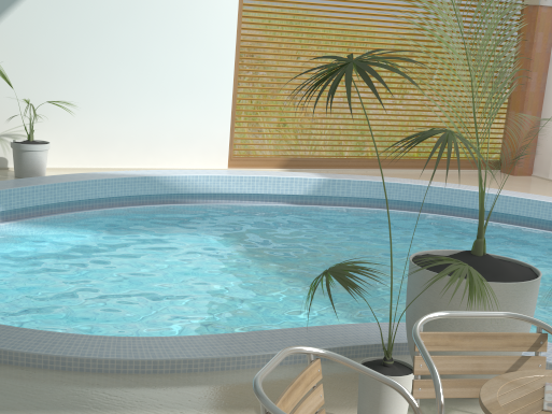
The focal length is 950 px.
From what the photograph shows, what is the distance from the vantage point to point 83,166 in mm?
10789

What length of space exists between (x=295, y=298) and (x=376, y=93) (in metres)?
3.77

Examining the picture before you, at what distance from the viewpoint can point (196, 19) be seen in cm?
1101

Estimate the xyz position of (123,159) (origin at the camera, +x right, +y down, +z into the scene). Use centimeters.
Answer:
(-175, -54, 1097)

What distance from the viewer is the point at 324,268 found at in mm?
8261

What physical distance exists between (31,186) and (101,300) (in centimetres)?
275

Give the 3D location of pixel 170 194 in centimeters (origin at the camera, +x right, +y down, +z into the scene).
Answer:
(-117, -14, 1056)

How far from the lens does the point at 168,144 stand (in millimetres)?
11165

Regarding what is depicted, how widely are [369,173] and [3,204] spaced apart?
16.3ft

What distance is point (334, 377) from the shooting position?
16.2 feet

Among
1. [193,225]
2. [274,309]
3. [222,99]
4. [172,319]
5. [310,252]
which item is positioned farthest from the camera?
[222,99]

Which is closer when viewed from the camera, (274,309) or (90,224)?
(274,309)

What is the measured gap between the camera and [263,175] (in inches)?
427

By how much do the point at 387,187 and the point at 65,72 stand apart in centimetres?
385

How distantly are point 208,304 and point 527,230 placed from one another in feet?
16.3

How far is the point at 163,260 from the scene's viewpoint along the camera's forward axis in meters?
8.08

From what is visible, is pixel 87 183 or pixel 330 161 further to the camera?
pixel 330 161

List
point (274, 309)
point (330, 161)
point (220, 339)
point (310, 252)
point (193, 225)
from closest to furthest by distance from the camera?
1. point (220, 339)
2. point (274, 309)
3. point (310, 252)
4. point (193, 225)
5. point (330, 161)

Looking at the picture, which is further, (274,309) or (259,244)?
(259,244)

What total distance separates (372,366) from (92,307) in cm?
298

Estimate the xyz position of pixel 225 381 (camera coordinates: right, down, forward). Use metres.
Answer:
(-0.26, 0.88, 4.77)

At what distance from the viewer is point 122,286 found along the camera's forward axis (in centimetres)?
722

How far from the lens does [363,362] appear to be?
4.28 m
